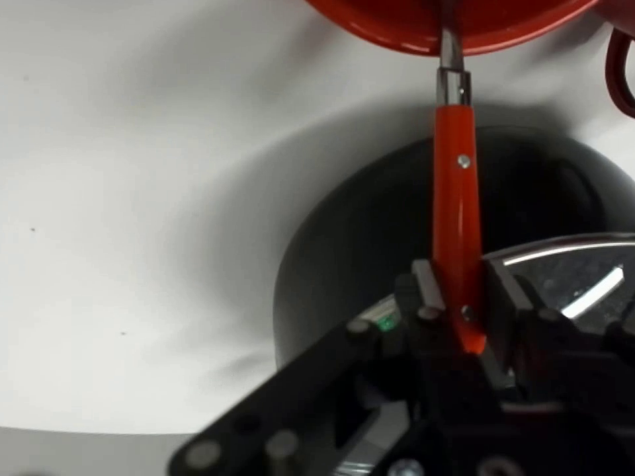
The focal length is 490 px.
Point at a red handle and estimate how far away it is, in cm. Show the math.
Pixel: (457, 243)
Endpoints: (433, 230), (480, 228)
Size in the image = sqrt((480 - 433)^2 + (230 - 228)^2) = 47 px
Physical size ≈ 1.5 cm
Distance = focal length * physical size / size in the image = 490 * 1.5 / 47 = 15.6 cm
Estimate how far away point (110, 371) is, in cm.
36.4
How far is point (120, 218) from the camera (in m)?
0.27
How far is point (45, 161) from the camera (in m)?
0.23
